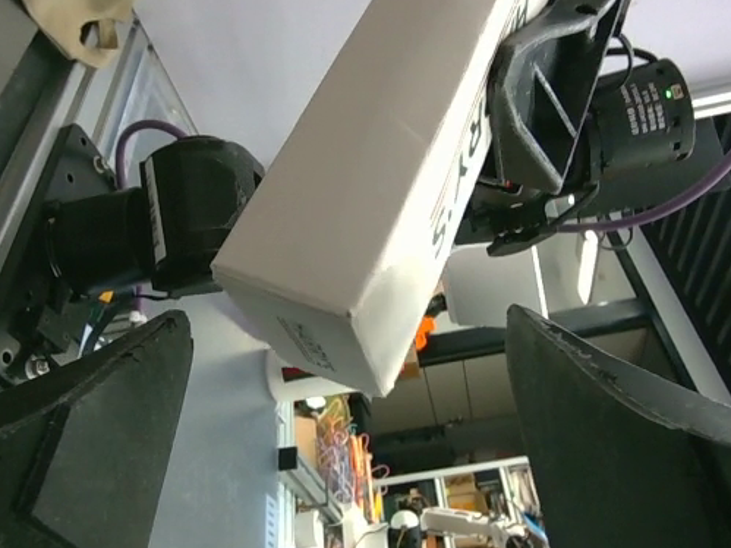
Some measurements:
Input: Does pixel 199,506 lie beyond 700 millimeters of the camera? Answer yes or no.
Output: no
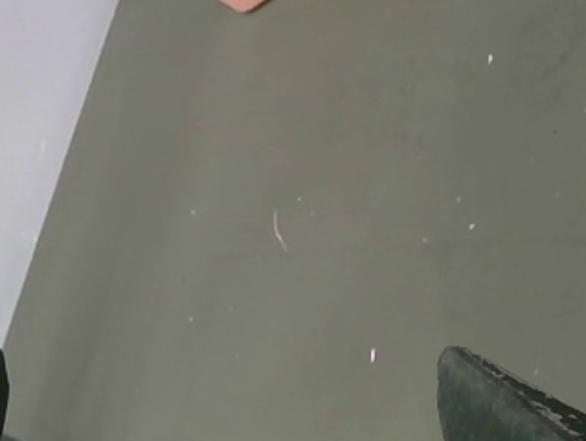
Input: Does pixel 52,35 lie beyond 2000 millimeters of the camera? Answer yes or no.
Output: no
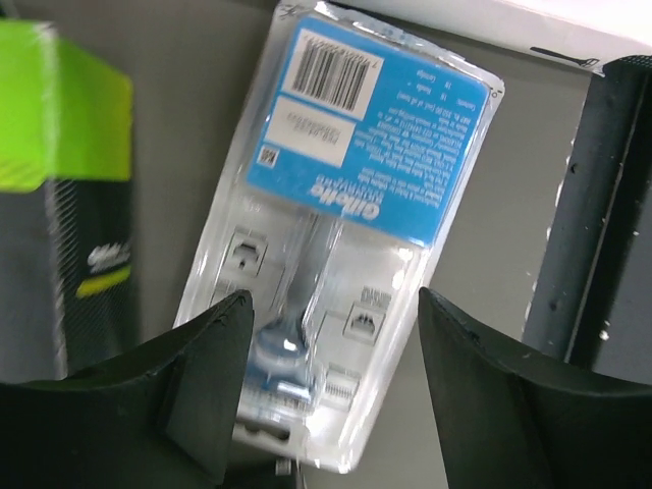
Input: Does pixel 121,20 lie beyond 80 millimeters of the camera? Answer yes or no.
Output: yes
